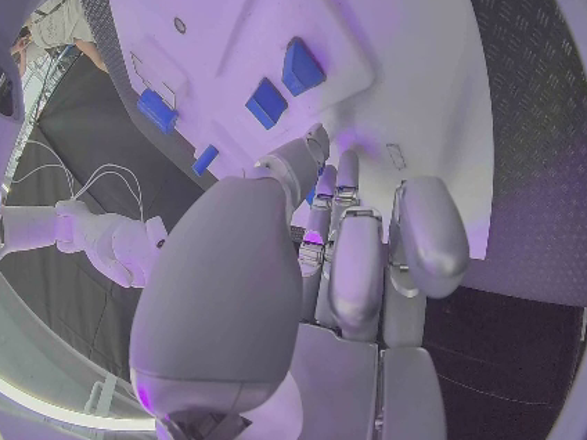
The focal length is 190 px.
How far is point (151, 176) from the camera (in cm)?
105.8
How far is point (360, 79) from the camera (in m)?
0.08
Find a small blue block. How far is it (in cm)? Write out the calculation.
Pixel: (302, 72)
Edge pixels: (286, 51), (310, 87)
Size in pixels = sqrt((310 - 286)^2 + (87 - 51)^2) = 43 px
True size ≈ 2.0 cm
Depth = focal length * true size / size in pixels = 190 * 2.0 / 43 = 8.8 cm
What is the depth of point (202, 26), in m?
0.10
